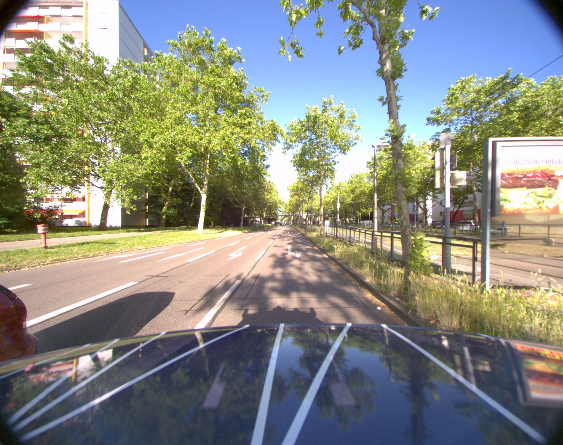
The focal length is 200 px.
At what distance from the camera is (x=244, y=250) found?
12486 millimetres

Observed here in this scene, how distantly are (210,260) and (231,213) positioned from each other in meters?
48.5

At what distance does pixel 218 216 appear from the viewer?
47232 mm

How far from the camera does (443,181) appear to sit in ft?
18.5

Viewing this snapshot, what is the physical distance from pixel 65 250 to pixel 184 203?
29.6 m

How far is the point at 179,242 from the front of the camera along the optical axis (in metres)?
16.6

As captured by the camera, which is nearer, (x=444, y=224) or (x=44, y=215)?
(x=444, y=224)

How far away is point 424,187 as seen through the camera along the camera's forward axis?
27350 millimetres

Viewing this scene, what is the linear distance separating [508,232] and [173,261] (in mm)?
10892

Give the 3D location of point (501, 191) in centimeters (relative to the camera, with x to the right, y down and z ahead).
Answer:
(348, -53, 314)

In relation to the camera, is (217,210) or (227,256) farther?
(217,210)

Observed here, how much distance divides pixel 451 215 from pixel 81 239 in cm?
2148

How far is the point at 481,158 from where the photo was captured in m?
17.6

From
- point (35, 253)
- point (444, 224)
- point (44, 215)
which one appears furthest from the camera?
point (44, 215)

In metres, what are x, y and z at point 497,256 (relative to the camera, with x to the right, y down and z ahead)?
(3.44, 0.51, 3.16)

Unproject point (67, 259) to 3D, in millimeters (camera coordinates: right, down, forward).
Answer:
(-10020, 1596, 9209)

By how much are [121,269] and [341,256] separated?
876 centimetres

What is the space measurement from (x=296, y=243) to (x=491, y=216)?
40.9 ft

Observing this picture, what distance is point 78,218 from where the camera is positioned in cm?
3374

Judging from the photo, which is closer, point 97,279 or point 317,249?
point 97,279

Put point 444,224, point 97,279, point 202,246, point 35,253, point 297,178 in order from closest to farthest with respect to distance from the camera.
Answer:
point 444,224, point 97,279, point 35,253, point 202,246, point 297,178

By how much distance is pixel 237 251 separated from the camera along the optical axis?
1221cm

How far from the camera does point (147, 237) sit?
16930 mm
